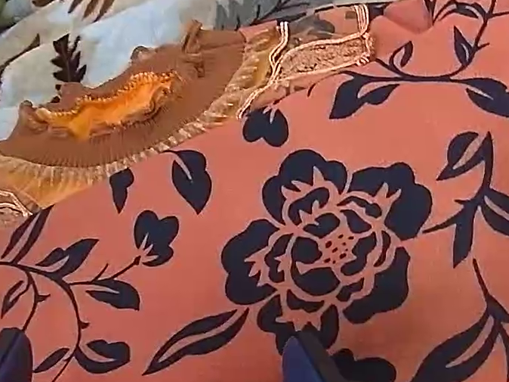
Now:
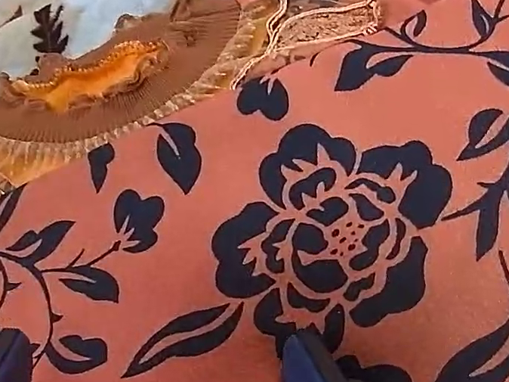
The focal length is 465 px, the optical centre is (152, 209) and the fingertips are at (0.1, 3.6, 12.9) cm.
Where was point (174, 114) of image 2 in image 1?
[186, 141]
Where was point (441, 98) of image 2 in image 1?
[423, 123]
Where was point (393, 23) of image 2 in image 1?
[382, 54]
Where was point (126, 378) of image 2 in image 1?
[146, 375]
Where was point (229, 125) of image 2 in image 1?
[236, 152]
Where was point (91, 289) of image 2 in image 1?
[115, 299]
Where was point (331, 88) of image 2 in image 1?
[326, 116]
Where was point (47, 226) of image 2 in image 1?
[73, 244]
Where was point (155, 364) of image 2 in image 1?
[172, 362]
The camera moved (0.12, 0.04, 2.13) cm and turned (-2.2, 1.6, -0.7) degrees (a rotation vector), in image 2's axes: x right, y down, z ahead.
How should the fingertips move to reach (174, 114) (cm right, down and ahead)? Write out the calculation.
Match in image 1: (186, 141)
Lens distortion: too large to triangulate
Depth: about 18.5 cm
Right of the camera = (x - centre x) * depth / focal length = (174 - 152) * 18.5 / 465 = 0.9 cm
Down from the camera = (y - centre y) * depth / focal length = (114 - 209) * 18.5 / 465 = -3.8 cm
Offset = (right, down, depth) - fingertips = (0.9, -3.8, 18.5) - (0.1, 3.6, 12.9) = (0.8, -7.4, 5.6) cm
Would the fingertips close on that exact spot? no
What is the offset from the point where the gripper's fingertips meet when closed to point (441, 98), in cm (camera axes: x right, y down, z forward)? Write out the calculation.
Match in image 1: (423, 123)
Lens distortion: too large to triangulate
Depth: about 12.7 cm
Right of the camera: about 9.4 cm
Down from the camera: about -3.6 cm
Offset = (right, down, depth) - fingertips = (9.4, -3.6, 12.7) - (0.1, 3.6, 12.9) = (9.3, -7.2, -0.2) cm
Would the fingertips close on that exact spot? no
